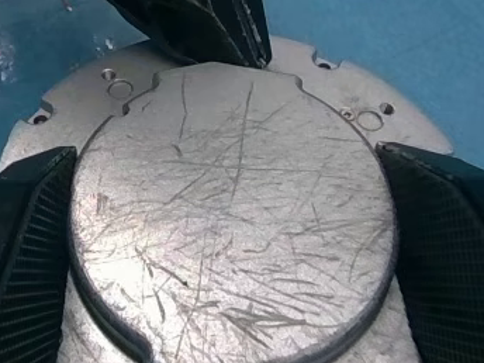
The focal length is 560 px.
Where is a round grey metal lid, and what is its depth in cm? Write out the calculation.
Pixel: (234, 217)
Edge pixels: (118, 117), (346, 346)
Apparent size = sqrt((346 - 118)^2 + (346 - 117)^2) = 323 px
Physical size: about 5.3 cm
Distance = focal length * physical size / apparent size = 560 * 5.3 / 323 = 9.2 cm
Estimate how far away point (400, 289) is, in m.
0.088
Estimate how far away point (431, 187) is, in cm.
8.3
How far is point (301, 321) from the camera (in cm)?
7.8
